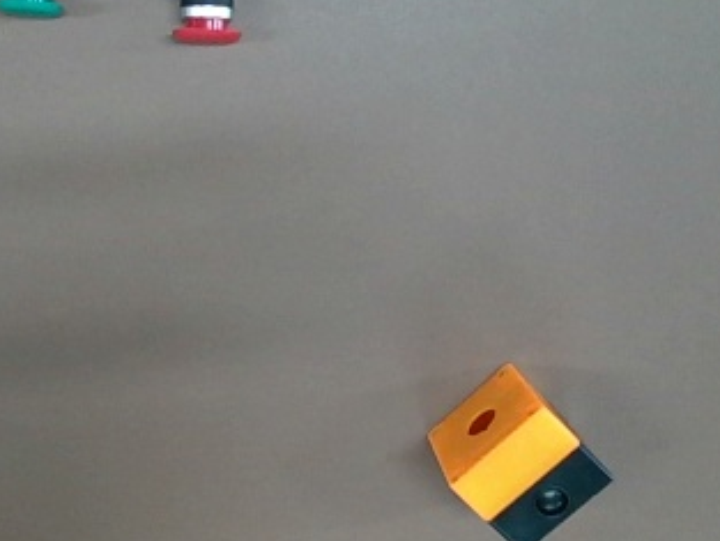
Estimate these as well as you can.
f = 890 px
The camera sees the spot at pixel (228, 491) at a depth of 59.2 centimeters.
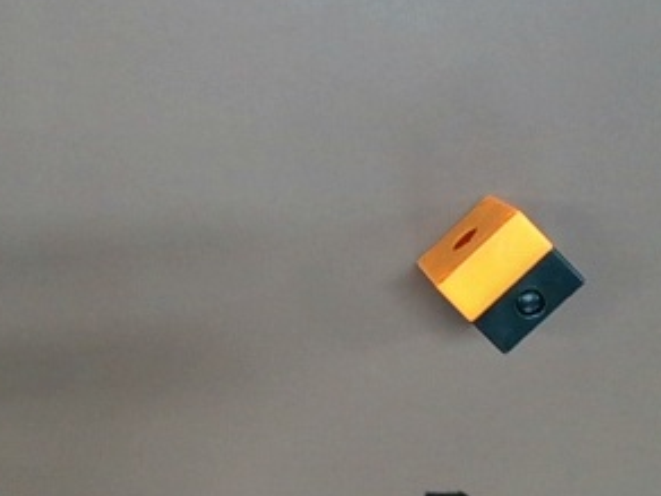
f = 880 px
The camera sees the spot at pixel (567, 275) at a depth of 58.8 centimeters.
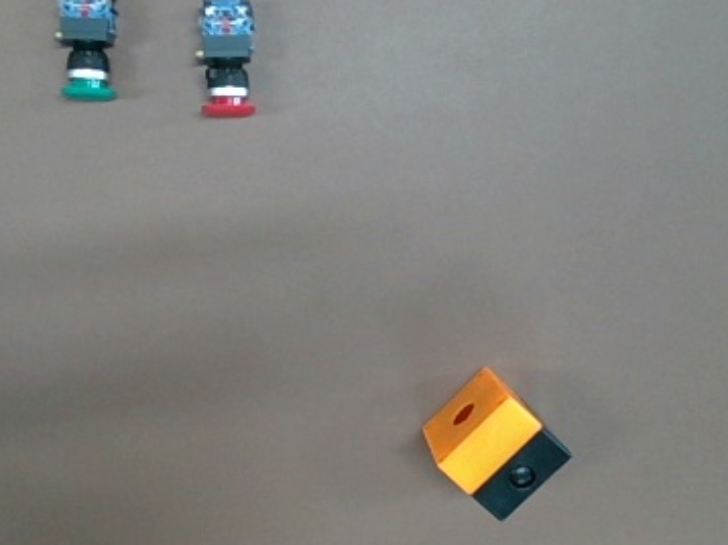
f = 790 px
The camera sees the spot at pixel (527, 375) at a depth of 63.6 centimeters.
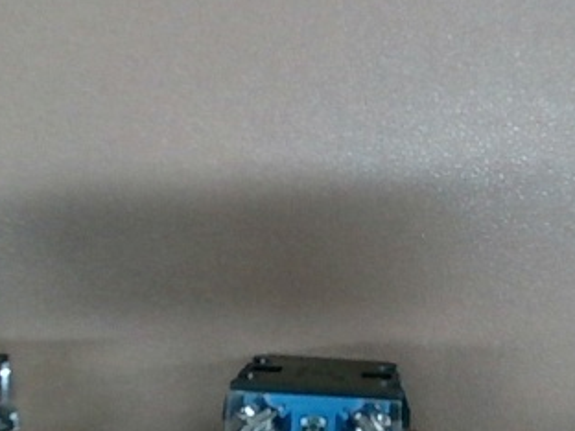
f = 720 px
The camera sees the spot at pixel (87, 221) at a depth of 17.0 centimeters.
